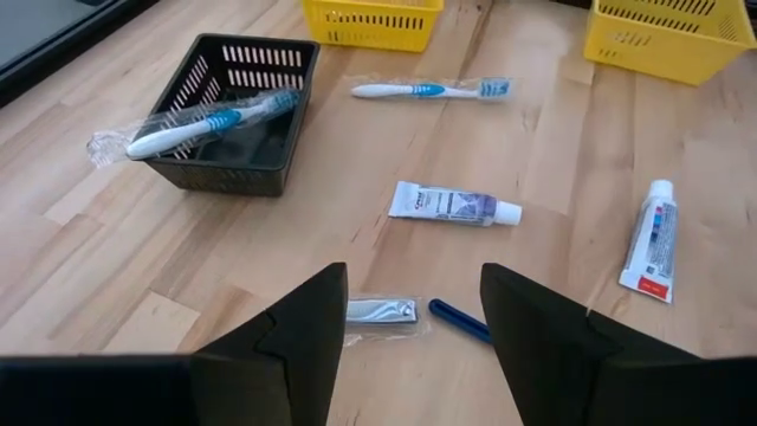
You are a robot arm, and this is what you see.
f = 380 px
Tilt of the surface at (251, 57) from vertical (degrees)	10 deg
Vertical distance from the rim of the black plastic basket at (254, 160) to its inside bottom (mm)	51 mm
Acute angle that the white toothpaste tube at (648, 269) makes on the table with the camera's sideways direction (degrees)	74 deg
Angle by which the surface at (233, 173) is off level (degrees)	78 deg
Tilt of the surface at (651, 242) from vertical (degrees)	66 deg
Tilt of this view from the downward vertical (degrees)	34 deg
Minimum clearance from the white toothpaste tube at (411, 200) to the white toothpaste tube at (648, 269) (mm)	82 mm
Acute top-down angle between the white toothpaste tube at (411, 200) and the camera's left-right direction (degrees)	19 deg
